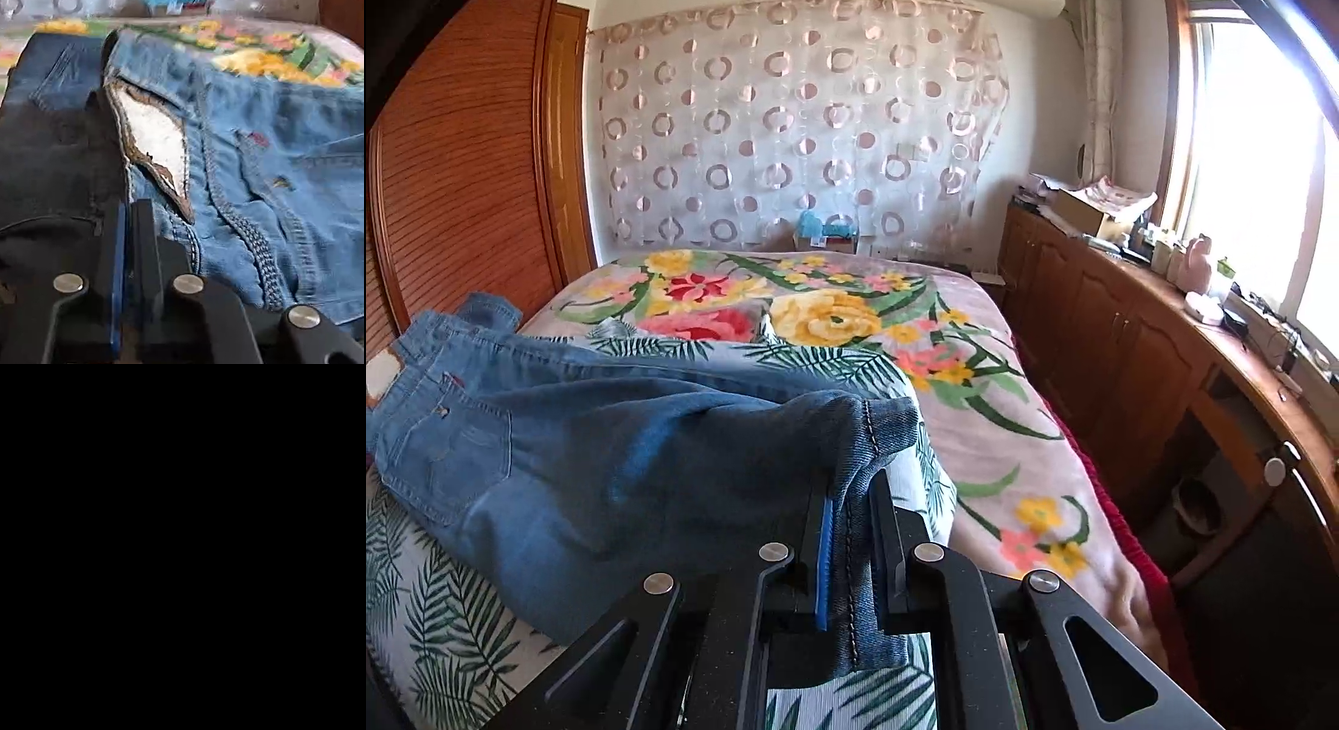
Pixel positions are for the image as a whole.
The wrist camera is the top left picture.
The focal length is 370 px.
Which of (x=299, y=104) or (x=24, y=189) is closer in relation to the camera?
(x=24, y=189)

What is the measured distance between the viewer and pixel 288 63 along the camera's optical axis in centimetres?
113.4

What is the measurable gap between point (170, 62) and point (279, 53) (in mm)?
1037

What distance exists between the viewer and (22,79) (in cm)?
31.0

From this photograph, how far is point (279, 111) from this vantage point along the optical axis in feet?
1.013

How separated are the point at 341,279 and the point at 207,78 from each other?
178 millimetres

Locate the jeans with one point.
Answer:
(289, 174)

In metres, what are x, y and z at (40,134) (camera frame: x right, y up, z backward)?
(-0.101, 0.032, -0.251)

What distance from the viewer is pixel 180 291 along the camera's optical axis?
82mm

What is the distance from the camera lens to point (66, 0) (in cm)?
177.7

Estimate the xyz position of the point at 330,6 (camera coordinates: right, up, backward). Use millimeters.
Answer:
(972, 1045, -2013)

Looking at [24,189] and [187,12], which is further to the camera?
[187,12]

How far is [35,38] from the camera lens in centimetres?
34.3

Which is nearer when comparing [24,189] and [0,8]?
[24,189]

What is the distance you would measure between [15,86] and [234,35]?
3.696 feet

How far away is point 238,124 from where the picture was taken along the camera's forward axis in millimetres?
289

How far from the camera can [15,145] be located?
0.780 ft

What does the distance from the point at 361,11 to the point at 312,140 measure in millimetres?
1920
